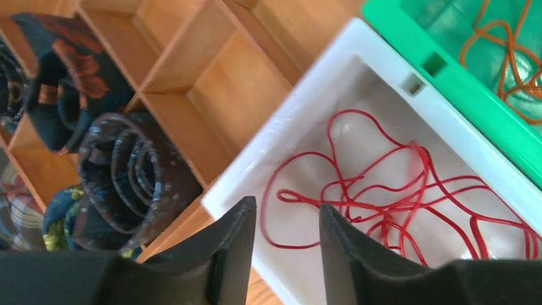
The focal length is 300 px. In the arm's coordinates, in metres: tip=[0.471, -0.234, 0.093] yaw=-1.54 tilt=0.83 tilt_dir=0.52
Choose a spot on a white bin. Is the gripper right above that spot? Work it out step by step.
White bin: at (266, 156)
Going straight down, the gripper lands at: (331, 183)
Error right in the image ~ -0.010 m
Error up in the image ~ 0.024 m
Image right, in the arm's axes = (cos(yaw), sin(yaw)) = (cos(-1.54), sin(-1.54)) = (0.031, -1.000)
Image up, in the arm's axes = (-sin(yaw), cos(yaw)) = (1.000, 0.031)
Move = error right * image right + error up * image up = -0.010 * (0.031, -1.000) + 0.024 * (1.000, 0.031) = (0.024, 0.011) m
Target = tip + move = (0.471, -0.234) + (0.024, 0.011) = (0.495, -0.223) m
Length of the move = sqrt(0.024**2 + 0.011**2) = 0.026 m
Lined up (within 0.02 m)? 0.026 >= 0.02, so no
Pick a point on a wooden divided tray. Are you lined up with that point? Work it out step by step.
Wooden divided tray: at (197, 69)
Going straight down, the gripper lands at: (331, 183)
Error right in the image ~ -0.103 m
Error up in the image ~ 0.078 m
Image right, in the arm's axes = (cos(yaw), sin(yaw)) = (cos(-1.54), sin(-1.54)) = (0.031, -1.000)
Image up, in the arm's axes = (-sin(yaw), cos(yaw)) = (1.000, 0.031)
Move = error right * image right + error up * image up = -0.103 * (0.031, -1.000) + 0.078 * (1.000, 0.031) = (0.075, 0.105) m
Target = tip + move = (0.471, -0.234) + (0.075, 0.105) = (0.546, -0.129) m
Length of the move = sqrt(0.075**2 + 0.105**2) = 0.129 m
Lined up (within 0.02 m)? 0.129 >= 0.02, so no
